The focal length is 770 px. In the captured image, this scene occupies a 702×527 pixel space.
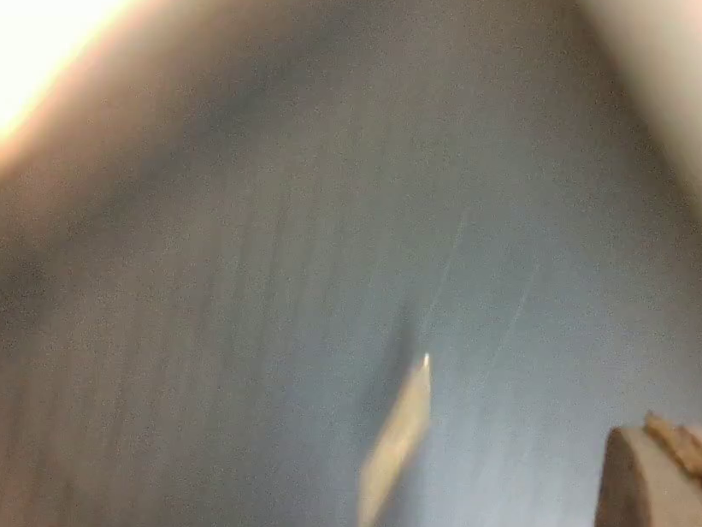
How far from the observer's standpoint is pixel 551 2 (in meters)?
0.302

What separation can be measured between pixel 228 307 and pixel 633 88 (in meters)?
0.174

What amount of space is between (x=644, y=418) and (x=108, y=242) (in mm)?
203

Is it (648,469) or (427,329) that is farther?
(427,329)

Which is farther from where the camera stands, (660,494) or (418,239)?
(418,239)

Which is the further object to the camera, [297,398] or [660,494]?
[297,398]

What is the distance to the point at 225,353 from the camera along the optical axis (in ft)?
0.900

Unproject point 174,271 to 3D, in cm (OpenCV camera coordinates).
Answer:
(-6.2, 0.3, 27.7)

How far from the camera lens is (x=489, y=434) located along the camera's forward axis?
0.906 ft

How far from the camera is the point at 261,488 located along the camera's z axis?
0.267 meters

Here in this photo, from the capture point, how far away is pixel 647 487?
0.297 feet

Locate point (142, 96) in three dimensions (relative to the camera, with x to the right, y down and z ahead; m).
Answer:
(-0.075, -0.060, 0.283)

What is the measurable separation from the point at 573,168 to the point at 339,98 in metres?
0.092

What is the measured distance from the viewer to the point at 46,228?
0.906 ft

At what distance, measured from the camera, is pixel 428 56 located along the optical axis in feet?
0.956

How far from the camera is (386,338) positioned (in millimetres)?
279

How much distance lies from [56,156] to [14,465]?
10.7cm

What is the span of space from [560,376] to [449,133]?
99 mm

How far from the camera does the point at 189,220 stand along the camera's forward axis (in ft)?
0.918

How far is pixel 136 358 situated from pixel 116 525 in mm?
56

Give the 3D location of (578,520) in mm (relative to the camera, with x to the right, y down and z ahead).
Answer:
(81, 92, 273)
